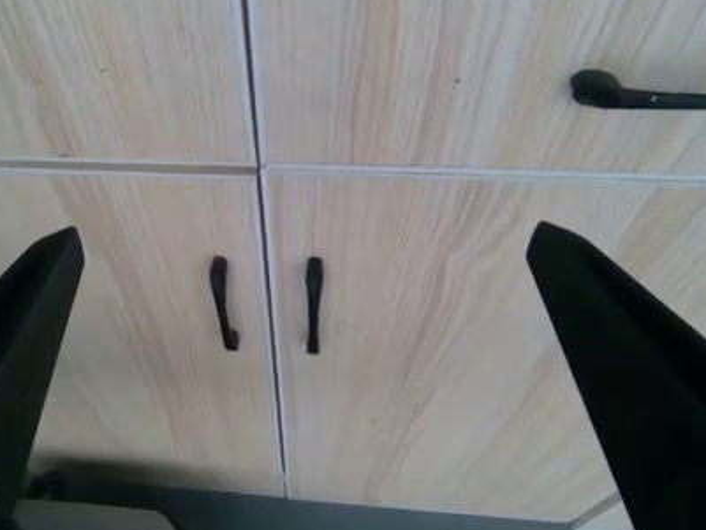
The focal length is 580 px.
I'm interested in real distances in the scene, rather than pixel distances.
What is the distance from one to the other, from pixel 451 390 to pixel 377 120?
377mm

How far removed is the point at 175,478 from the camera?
3.063ft

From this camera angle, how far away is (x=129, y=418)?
2.333 ft

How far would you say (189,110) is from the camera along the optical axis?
0.319 metres

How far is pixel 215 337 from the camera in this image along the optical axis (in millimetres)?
531

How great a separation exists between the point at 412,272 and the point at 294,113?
0.583ft

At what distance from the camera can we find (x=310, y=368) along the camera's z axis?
0.581m

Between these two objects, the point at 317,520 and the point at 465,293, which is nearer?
the point at 465,293

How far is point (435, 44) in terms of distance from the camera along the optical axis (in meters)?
0.299

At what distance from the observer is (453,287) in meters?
0.479

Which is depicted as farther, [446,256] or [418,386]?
[418,386]

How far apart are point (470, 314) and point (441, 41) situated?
269mm

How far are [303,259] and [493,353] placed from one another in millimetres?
234

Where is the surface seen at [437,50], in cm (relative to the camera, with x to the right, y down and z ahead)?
(4.2, -10.9, 30.2)

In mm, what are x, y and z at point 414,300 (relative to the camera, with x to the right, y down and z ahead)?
(49, 30, 490)

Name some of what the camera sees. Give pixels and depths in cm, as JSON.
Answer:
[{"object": "cabinet doors", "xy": [412, 356], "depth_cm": 56.7}]

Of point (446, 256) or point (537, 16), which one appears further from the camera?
point (446, 256)

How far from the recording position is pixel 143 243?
1.360ft
